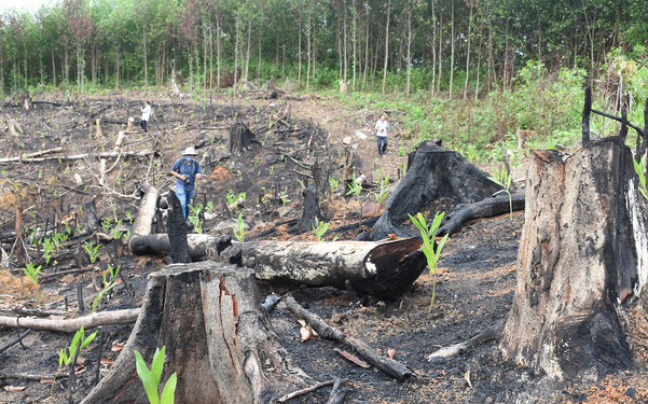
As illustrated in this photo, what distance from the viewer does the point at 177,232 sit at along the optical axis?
120 inches

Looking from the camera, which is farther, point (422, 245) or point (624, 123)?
point (422, 245)

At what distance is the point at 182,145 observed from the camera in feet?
51.6

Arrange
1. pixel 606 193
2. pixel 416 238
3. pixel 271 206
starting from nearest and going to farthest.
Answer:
pixel 606 193 → pixel 416 238 → pixel 271 206

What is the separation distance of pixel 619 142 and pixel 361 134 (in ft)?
52.6

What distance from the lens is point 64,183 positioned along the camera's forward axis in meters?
13.5

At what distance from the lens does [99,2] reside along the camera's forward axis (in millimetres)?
39996

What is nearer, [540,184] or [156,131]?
[540,184]

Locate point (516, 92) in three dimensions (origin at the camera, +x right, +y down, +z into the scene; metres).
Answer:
(5.97, -3.41, 14.67)

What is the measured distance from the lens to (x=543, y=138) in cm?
1167

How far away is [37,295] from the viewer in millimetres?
5313

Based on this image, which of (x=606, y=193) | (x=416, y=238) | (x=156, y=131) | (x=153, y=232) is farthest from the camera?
(x=156, y=131)

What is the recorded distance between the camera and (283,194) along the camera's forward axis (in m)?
11.3

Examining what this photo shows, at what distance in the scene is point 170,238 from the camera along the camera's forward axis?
308cm

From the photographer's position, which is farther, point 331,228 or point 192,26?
point 192,26

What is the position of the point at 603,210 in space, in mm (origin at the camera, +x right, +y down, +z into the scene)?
(1276, 39, 2183)

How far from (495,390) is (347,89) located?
25798 millimetres

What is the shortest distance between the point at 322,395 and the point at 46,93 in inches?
1332

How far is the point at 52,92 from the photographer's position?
3066cm

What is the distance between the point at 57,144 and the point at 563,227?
17.4 m

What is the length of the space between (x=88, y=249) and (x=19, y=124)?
15.1 m

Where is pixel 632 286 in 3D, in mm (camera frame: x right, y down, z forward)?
(1425, 388, 2216)

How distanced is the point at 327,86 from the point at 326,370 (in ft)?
97.6
